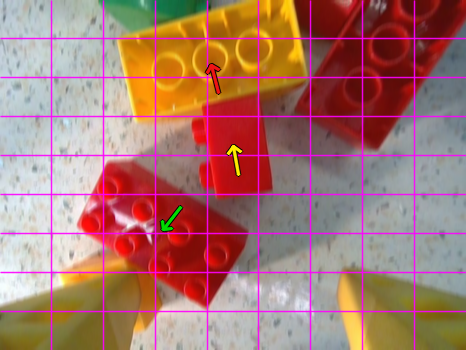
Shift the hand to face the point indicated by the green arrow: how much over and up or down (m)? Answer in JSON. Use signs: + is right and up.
{"right_m": -0.029, "up_m": 0.005}
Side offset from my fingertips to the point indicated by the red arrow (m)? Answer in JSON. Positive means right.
{"right_m": -0.010}
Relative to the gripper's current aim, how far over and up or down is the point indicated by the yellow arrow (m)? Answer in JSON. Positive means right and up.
{"right_m": -0.002, "up_m": 0.040}
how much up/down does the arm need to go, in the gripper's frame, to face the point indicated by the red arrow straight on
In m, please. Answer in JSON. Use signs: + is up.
{"up_m": 0.063}
